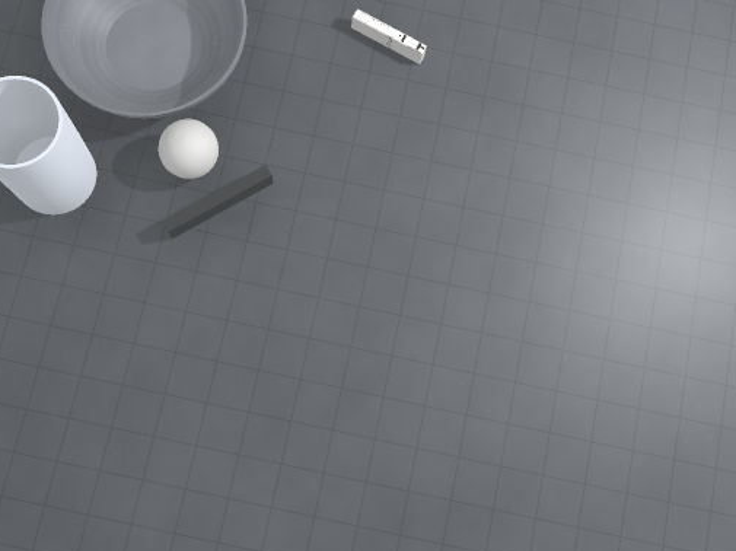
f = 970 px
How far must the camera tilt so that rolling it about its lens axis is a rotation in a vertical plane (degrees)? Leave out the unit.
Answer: 76
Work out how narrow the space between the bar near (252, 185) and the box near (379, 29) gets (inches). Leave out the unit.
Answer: 4.9
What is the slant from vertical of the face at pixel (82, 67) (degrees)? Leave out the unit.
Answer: 49
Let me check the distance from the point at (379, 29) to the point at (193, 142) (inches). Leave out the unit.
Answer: 6.2
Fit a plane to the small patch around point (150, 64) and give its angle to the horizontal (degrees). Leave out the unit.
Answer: 0
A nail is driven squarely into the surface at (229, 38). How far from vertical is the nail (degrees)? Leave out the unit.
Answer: 46
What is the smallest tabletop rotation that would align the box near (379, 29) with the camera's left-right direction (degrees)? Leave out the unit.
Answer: 29
